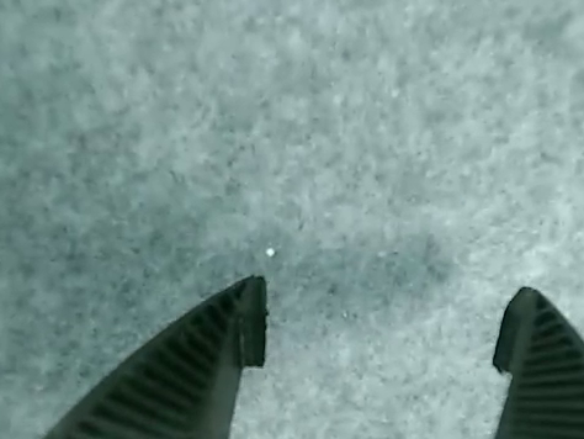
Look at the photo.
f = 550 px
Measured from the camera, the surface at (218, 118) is 13 cm away.
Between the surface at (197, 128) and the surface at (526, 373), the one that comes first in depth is the surface at (526, 373).
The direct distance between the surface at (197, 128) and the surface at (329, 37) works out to 4 cm.
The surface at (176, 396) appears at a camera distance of 9 cm.
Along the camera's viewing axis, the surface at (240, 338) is 11 cm out.
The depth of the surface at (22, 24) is 12 cm.
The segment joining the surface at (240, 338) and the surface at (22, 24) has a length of 8 cm.
